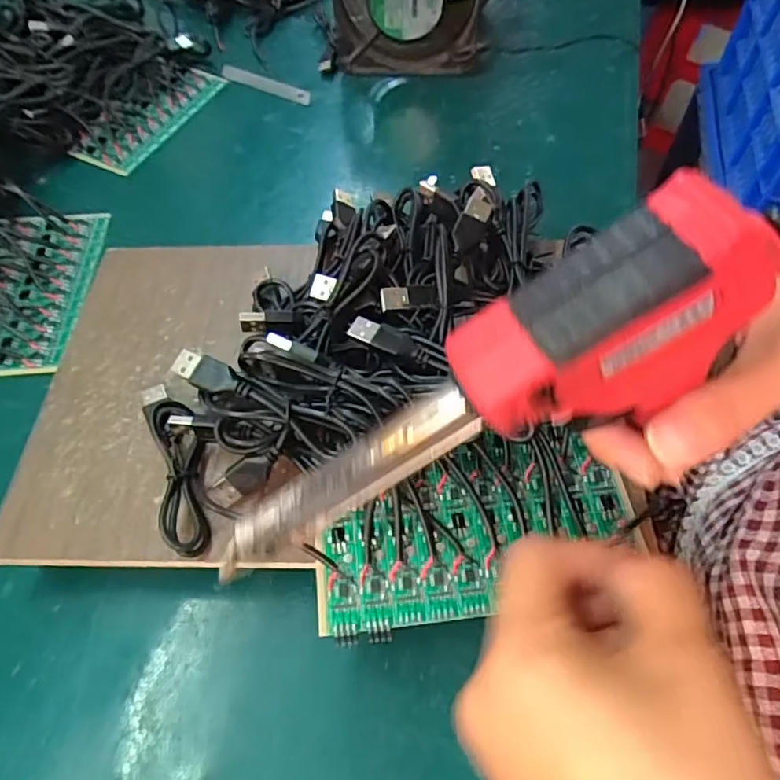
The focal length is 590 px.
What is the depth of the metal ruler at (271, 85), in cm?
52.8
